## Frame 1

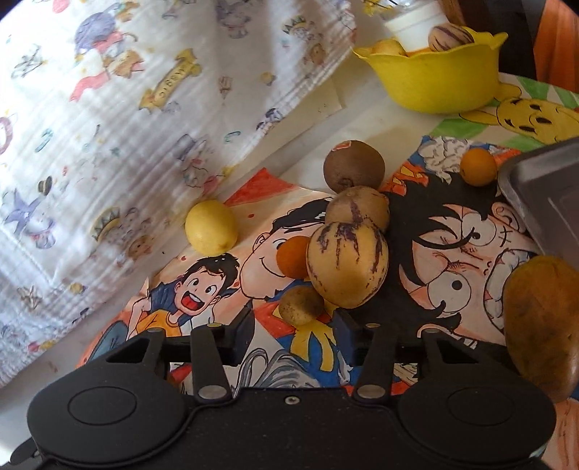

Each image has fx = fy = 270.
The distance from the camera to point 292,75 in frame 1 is 0.27 metres.
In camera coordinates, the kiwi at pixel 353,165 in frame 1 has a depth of 0.22 metres.
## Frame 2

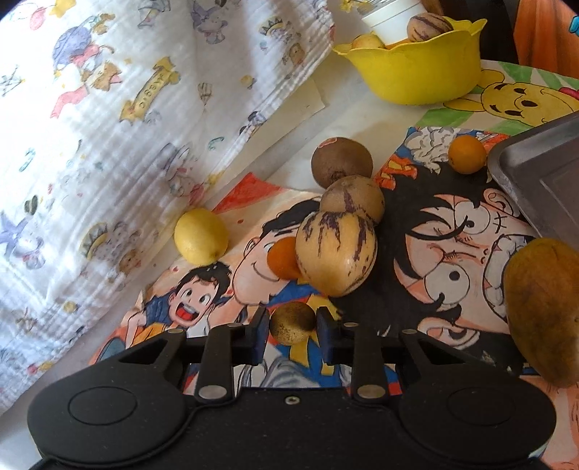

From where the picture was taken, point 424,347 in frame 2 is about 0.08 metres away.
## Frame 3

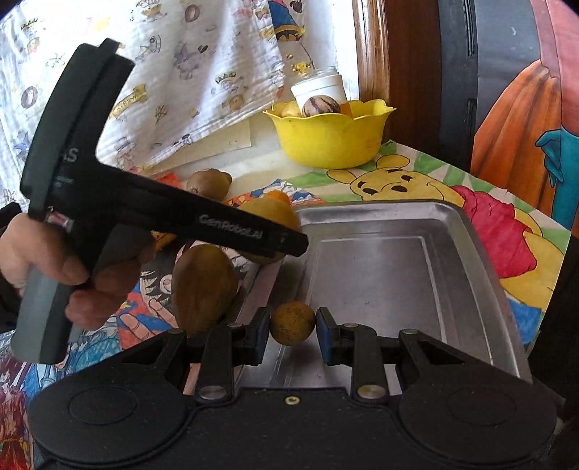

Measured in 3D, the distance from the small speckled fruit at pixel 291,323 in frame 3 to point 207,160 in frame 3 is 0.42 metres.
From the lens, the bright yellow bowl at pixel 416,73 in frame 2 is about 0.23 metres away.
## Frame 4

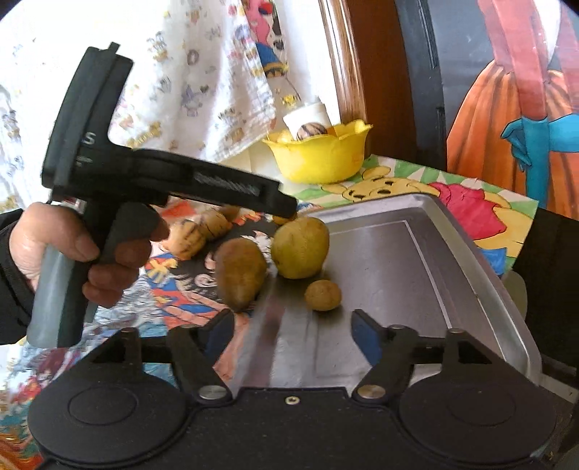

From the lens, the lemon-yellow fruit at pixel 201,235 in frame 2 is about 0.25 metres away.
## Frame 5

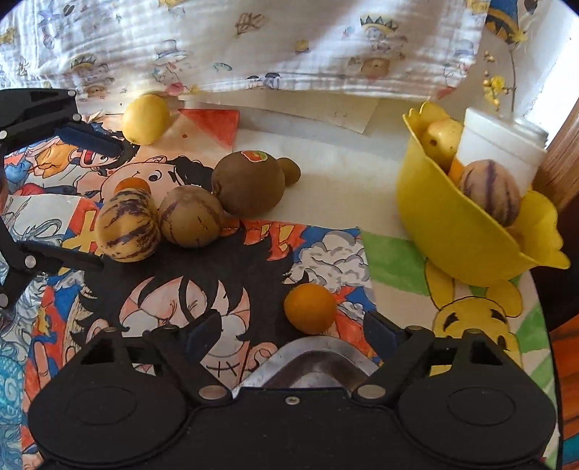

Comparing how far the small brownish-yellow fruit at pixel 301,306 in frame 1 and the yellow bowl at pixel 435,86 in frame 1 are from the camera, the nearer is the small brownish-yellow fruit.
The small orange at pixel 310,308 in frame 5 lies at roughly 0.17 metres from the camera.
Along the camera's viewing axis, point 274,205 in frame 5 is 0.22 metres out.
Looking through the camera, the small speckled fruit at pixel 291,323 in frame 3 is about 0.13 metres away.
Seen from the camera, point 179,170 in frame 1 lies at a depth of 0.24 metres.
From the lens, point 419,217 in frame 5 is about 0.22 metres away.
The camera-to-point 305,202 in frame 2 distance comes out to 0.27 metres.
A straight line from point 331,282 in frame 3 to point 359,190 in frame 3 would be 0.18 metres long.
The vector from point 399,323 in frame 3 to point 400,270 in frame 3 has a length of 0.06 metres.
